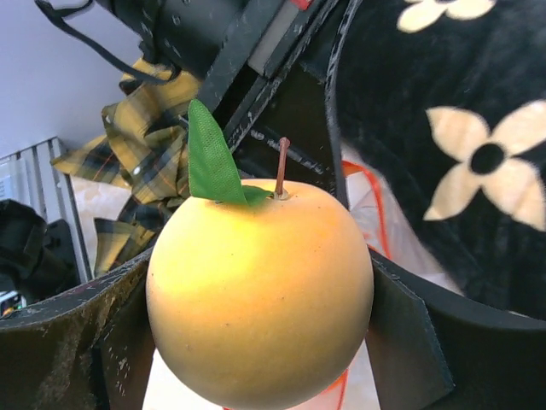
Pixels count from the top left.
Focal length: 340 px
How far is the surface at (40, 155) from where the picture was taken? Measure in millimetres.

621 mm

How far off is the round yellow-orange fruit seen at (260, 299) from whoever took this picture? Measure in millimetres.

89 mm

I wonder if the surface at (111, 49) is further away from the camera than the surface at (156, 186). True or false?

true

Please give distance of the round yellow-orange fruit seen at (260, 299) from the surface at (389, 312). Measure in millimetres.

47 mm

